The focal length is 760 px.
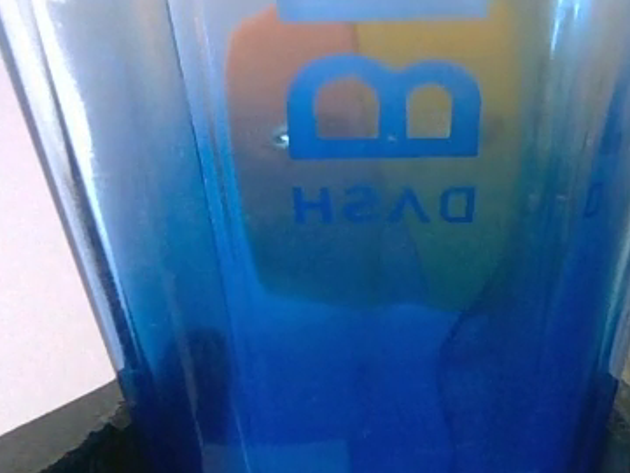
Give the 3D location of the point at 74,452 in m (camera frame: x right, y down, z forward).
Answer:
(-0.028, 0.026, 0.094)

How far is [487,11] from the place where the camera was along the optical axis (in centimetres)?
7.6

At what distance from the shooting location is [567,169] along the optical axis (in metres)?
0.084

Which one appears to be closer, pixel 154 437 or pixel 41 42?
pixel 41 42

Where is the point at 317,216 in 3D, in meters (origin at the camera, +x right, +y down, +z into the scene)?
(0.001, -0.002, 0.088)

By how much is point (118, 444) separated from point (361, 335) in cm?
3.6

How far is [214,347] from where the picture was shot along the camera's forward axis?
97 millimetres

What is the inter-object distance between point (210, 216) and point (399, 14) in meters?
0.031

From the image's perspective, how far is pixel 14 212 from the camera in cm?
64.4

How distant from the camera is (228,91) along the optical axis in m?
0.082

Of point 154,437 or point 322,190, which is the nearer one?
point 322,190

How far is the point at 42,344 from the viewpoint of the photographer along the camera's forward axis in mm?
612

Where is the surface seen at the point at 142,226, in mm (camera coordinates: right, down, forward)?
(-19, -1, 90)

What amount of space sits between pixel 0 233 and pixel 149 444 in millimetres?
574

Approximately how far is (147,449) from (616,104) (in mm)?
77

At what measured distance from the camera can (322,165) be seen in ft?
0.279

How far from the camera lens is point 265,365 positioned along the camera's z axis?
0.098 meters

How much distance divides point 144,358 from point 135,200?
0.022 m

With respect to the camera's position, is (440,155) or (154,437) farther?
(154,437)

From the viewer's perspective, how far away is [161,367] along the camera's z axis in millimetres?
99

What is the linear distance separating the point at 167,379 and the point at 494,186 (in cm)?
4.9
